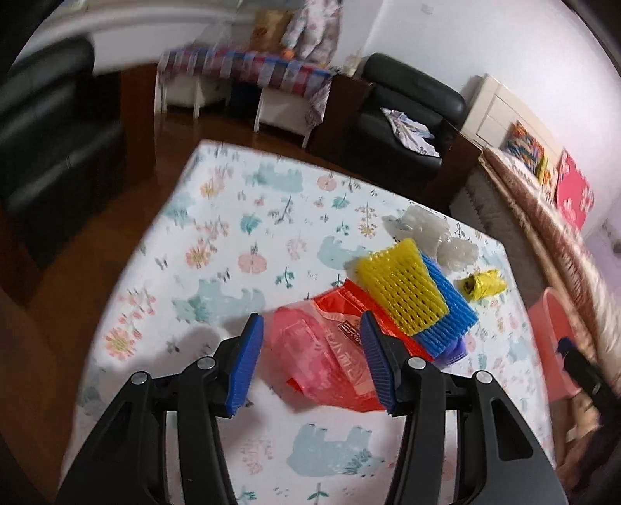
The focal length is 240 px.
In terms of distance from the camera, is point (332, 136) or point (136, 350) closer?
point (136, 350)

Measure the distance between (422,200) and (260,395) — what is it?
1427 mm

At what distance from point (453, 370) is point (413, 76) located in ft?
6.004

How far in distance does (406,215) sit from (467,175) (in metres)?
1.220

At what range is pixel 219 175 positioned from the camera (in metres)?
0.238

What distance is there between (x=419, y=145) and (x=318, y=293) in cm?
123.5

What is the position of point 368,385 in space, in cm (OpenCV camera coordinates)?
(3.3, 7.4, 12.1)

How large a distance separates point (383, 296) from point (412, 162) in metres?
1.195

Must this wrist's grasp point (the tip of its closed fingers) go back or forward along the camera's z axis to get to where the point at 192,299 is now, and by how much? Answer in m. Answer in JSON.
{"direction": "forward", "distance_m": 0.023}

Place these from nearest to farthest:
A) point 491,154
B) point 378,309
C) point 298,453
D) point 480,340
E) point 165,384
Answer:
point 165,384
point 298,453
point 378,309
point 480,340
point 491,154

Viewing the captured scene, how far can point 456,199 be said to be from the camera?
1.217 metres

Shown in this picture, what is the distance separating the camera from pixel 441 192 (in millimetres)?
1225

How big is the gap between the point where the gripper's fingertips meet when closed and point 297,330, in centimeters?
1.9

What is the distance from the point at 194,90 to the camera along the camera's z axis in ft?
4.036

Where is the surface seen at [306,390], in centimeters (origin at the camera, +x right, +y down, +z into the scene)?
(-0.3, 7.6, 11.9)

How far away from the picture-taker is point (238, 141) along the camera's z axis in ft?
4.174

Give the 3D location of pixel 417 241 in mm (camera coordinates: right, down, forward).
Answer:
(119, -17, 251)

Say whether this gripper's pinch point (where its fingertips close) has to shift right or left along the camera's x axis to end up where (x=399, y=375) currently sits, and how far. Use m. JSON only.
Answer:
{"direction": "right", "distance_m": 0.031}

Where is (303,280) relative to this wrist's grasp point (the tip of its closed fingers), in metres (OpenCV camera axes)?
(-0.006, -0.015, 0.064)

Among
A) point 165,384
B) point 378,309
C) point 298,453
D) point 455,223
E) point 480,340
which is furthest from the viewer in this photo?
point 455,223

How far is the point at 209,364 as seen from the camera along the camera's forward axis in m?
0.073

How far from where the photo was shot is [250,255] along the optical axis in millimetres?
193

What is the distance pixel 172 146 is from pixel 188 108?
2.220 ft

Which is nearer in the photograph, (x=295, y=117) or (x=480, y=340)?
(x=480, y=340)

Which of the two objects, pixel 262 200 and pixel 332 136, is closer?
pixel 262 200

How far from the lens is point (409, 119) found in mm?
1246

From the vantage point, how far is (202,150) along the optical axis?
24.8cm
